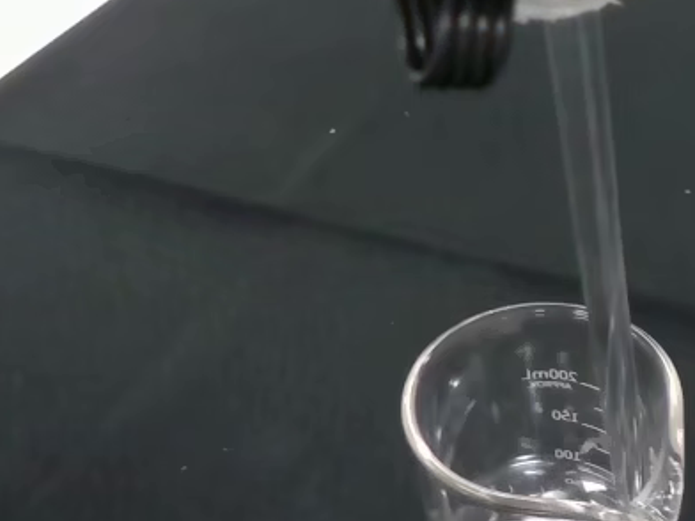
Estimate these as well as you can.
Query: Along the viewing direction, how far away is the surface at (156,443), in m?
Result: 0.407
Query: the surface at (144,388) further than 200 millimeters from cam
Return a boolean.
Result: true
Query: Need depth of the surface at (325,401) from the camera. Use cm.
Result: 41.0
